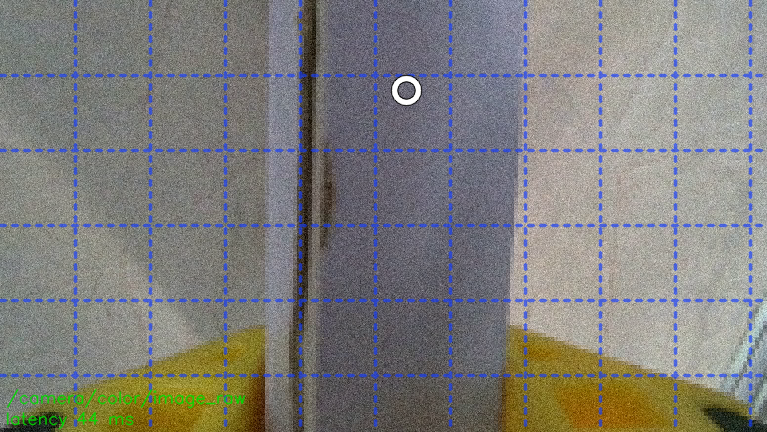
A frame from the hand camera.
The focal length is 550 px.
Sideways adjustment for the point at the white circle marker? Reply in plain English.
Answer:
From here, 0.3 cm to the right.
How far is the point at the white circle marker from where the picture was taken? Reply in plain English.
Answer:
About 6.4 cm from the camera.
